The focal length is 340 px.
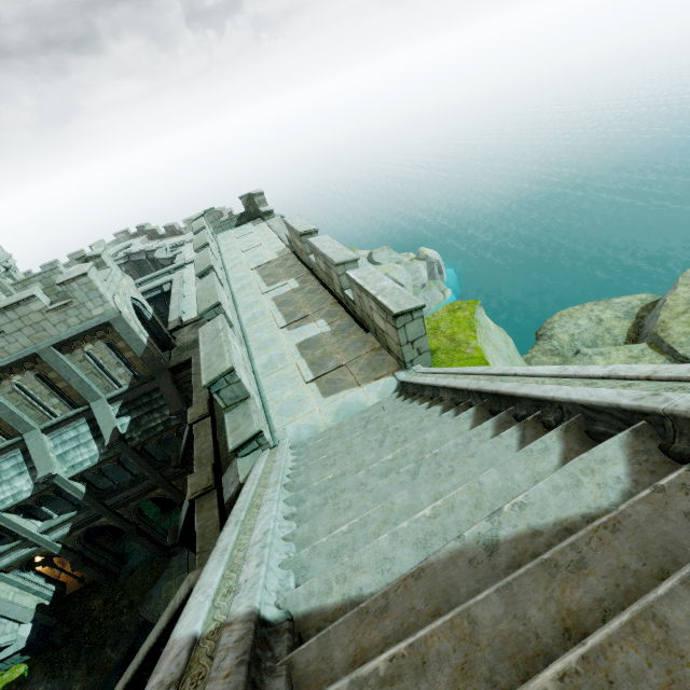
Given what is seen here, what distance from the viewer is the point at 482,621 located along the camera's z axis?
4.29 feet

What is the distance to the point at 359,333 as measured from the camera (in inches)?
317

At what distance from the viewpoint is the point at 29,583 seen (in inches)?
762

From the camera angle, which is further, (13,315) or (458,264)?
(458,264)

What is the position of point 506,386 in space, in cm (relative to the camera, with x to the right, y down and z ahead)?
(151, 39, 323)

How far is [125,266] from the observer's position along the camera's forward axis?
44531mm

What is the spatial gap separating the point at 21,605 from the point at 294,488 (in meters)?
25.3

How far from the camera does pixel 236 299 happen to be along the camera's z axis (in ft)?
38.3

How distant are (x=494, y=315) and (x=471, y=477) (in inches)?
2185

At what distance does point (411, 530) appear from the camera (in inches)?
80.9

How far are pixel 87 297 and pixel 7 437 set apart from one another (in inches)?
337

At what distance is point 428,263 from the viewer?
46.3 m

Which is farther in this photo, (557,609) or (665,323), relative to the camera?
(665,323)

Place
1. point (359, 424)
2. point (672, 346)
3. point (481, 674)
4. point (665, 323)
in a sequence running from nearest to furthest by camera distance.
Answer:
1. point (481, 674)
2. point (359, 424)
3. point (672, 346)
4. point (665, 323)

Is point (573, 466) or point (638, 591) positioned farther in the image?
point (573, 466)

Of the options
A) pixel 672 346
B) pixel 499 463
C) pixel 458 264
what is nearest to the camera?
pixel 499 463

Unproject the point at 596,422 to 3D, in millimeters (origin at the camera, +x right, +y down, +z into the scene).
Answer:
(1598, 489, 2189)

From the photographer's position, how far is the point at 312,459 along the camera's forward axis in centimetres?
463

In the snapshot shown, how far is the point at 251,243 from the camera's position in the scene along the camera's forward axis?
1616cm

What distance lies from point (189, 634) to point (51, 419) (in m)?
20.2

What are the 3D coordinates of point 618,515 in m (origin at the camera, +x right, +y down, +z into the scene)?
(1.13, 0.71, 1.43)

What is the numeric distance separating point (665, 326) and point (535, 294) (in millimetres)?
44772

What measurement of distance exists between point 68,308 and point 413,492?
17.4 metres
